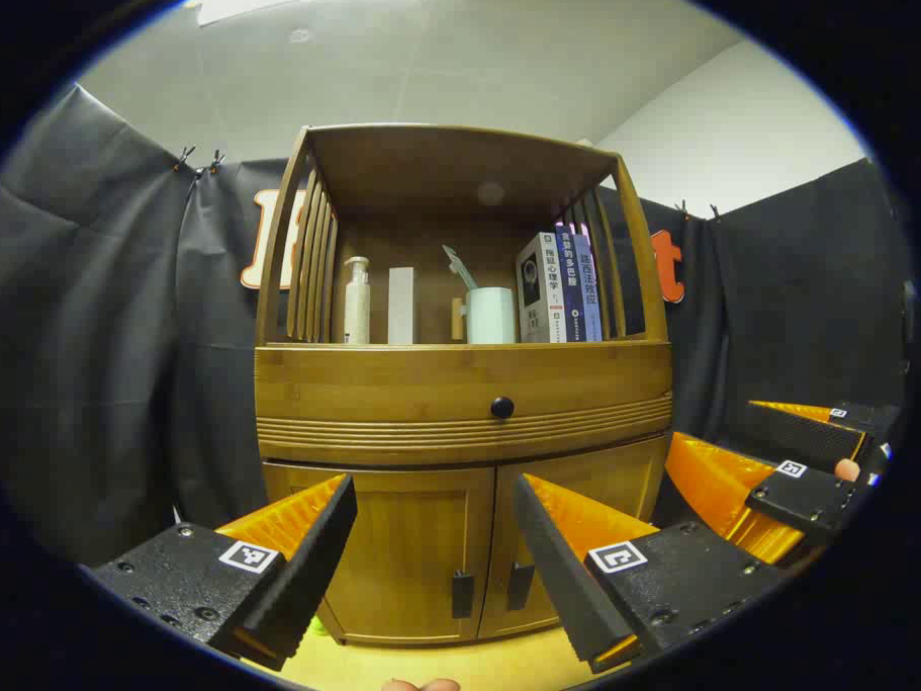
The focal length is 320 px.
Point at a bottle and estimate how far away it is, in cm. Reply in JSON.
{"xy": [359, 284], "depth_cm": 58.2}
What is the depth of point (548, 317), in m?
0.541
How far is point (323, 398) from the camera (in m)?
0.314
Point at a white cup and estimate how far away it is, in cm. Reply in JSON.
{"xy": [489, 303], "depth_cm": 48.8}
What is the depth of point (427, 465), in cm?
32.1
